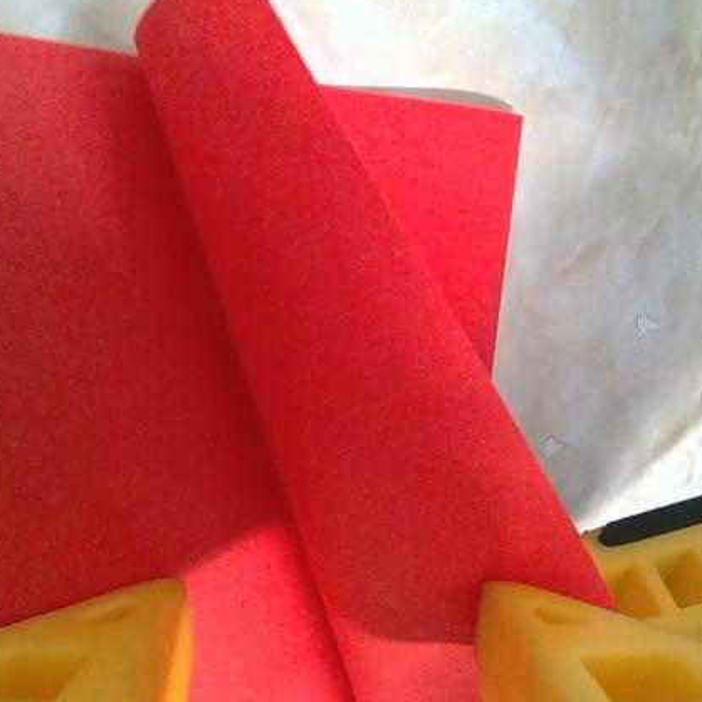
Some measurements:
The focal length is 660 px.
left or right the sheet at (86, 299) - left
